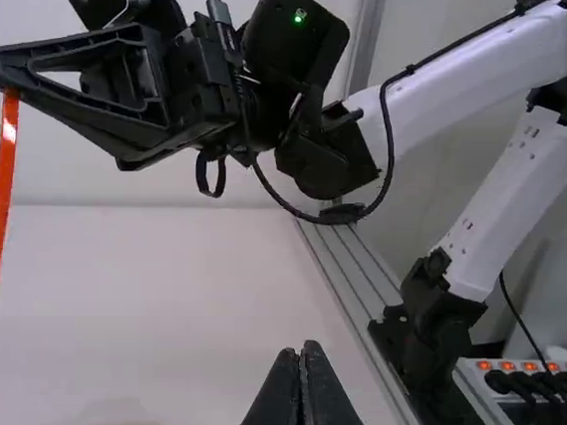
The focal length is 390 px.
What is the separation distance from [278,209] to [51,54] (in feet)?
2.63

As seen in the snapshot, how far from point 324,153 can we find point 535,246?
1.10 meters

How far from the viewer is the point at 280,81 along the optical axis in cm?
29.2

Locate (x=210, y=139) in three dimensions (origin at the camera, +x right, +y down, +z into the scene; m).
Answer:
(-0.049, -0.049, 0.265)

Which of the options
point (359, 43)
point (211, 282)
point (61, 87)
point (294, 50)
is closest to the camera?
point (61, 87)

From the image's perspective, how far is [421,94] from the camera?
306mm

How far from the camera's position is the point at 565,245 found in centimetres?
112.3

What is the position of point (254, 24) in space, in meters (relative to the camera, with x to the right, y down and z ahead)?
(-0.021, -0.137, 0.286)

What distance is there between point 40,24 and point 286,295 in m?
0.64

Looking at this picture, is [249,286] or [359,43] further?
[359,43]

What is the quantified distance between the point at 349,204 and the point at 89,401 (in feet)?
2.11

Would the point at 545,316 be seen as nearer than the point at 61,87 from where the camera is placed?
No

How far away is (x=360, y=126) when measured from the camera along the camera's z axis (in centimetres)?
30.7

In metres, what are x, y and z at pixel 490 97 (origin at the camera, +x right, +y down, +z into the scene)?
(0.168, -0.094, 0.310)

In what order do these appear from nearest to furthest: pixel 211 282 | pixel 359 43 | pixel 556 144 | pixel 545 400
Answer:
pixel 556 144, pixel 545 400, pixel 211 282, pixel 359 43

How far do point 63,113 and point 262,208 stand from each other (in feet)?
2.55

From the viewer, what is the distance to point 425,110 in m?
0.31

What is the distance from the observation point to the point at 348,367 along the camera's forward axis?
54.1 centimetres

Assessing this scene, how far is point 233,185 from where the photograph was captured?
36.45 inches

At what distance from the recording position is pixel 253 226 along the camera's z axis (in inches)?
34.74

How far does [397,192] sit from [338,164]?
738 mm

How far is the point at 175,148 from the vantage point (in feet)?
0.81

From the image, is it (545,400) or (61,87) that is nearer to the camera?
(61,87)
